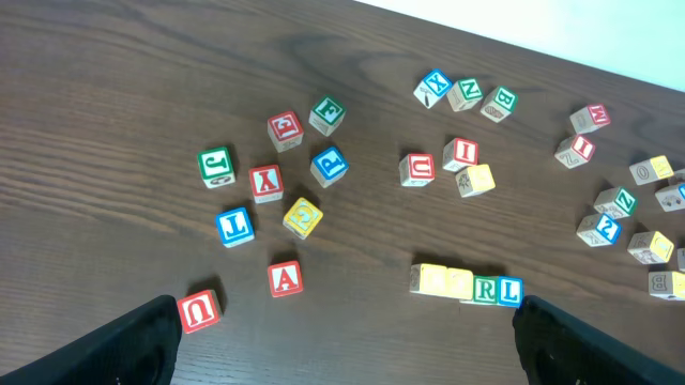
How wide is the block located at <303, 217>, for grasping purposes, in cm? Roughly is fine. Approximately 3 cm.
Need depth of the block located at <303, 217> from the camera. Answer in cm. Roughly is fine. Approximately 35 cm.
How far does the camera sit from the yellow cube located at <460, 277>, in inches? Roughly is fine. Approximately 15 in.
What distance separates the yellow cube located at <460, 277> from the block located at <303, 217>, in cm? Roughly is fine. Approximately 18 cm.
